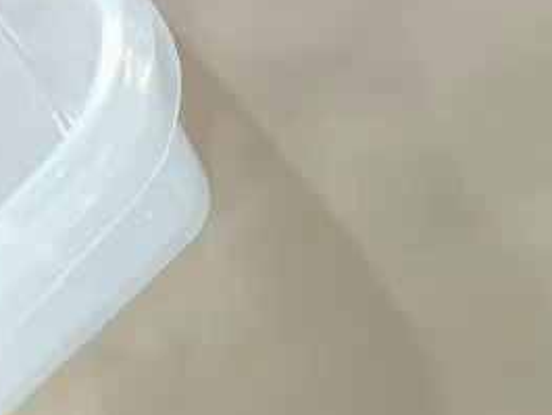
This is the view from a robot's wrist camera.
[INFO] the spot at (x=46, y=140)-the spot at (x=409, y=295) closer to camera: The spot at (x=409, y=295).
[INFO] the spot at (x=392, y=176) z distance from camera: 254 mm.
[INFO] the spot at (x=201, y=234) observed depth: 264 mm.
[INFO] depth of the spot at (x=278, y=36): 278 mm.
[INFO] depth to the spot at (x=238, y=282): 256 mm.
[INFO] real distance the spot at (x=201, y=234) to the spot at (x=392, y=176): 69 mm.
